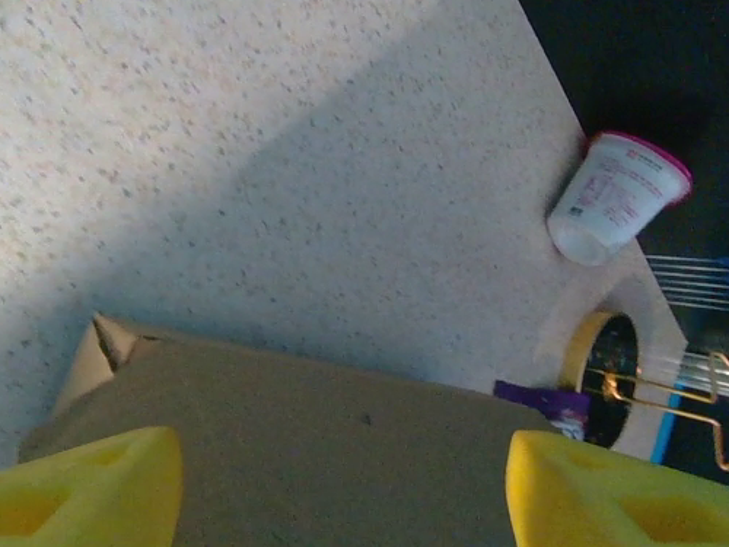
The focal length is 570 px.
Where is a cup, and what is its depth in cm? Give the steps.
Position in the image: (629, 178)
Edges: (583, 264), (654, 146)
Size in the image = sqrt((654 - 583)^2 + (264 - 146)^2) = 138 px
True size ≈ 11.7 cm
Depth = focal length * true size / size in the image = 570 * 11.7 / 138 = 48.3 cm
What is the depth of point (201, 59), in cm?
28.2
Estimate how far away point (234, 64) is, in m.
0.294
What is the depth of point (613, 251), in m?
0.484
